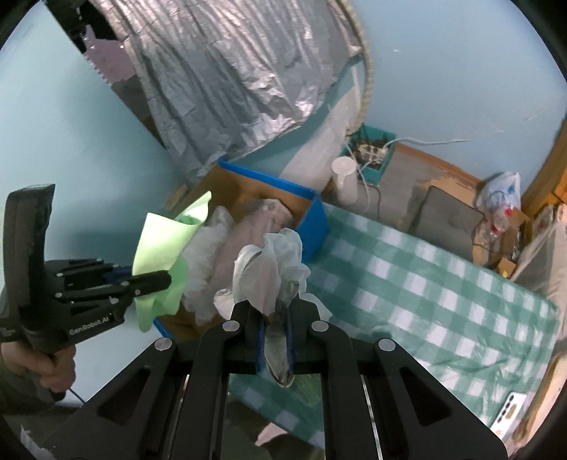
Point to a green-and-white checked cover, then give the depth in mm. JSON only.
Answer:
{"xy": [425, 283], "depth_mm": 279}

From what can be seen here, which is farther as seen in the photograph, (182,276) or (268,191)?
(268,191)

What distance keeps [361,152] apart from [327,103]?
0.401m

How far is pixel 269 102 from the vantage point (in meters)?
0.492

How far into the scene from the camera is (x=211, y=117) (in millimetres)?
460

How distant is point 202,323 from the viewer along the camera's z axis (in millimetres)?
326

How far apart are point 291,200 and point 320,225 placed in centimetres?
6.1

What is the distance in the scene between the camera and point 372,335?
277 mm

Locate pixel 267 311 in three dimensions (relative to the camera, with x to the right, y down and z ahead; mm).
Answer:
(-3, 37, 94)

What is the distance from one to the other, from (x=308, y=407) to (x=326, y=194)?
1083 millimetres

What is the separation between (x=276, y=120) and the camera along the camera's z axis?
539 millimetres

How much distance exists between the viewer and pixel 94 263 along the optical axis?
162 mm

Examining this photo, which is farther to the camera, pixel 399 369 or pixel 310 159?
pixel 310 159

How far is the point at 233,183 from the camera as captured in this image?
17.71 inches

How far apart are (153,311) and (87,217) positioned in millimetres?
358

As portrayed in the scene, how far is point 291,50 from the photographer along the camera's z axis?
485 mm

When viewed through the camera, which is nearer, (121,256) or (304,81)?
(121,256)

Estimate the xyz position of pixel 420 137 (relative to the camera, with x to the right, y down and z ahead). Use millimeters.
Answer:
(838, -531, 970)
